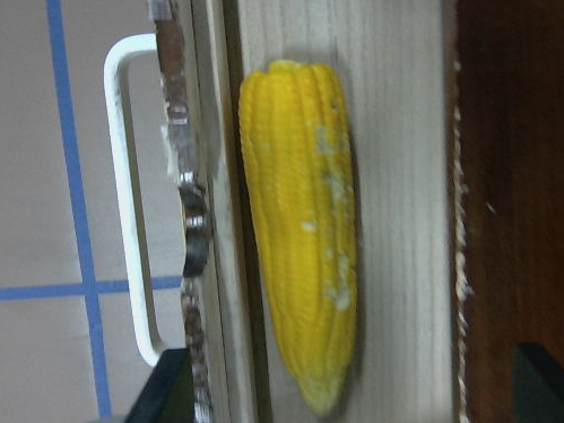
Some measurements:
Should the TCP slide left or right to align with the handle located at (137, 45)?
left

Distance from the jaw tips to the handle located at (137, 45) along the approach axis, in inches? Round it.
roughly 4 inches

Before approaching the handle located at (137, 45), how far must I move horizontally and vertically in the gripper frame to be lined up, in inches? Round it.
4 inches to the left, then 4 inches up

